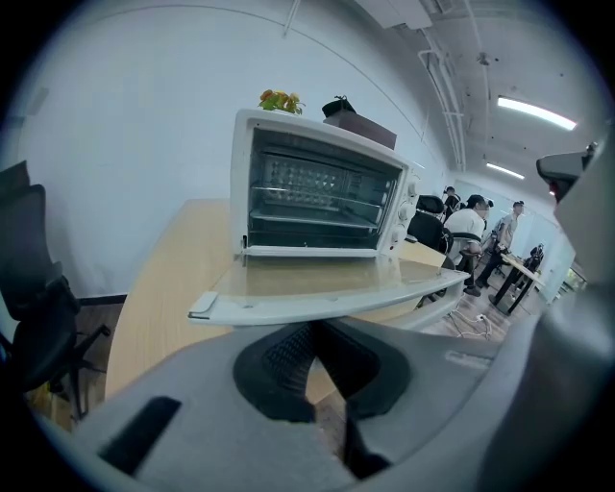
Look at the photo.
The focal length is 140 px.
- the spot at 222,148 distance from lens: 0.699m.
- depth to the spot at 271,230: 0.291m.
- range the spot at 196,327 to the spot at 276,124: 0.308m.
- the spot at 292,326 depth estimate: 0.082m.
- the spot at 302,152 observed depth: 0.278m.
